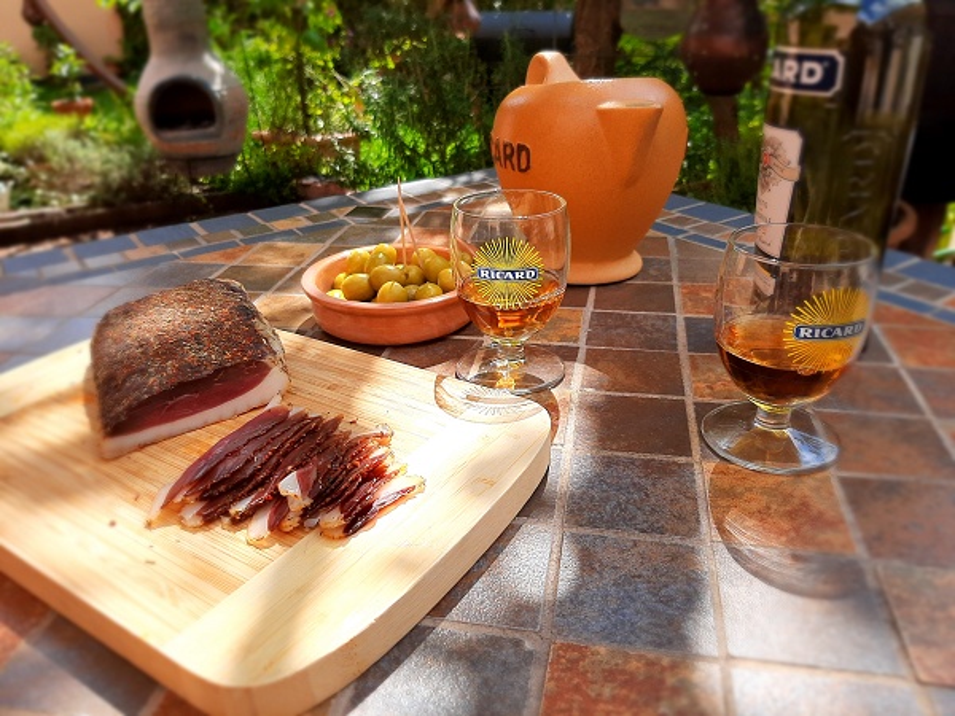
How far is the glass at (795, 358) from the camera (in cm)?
32.8
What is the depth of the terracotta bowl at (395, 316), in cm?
48.9
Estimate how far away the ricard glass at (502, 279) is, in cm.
39.7
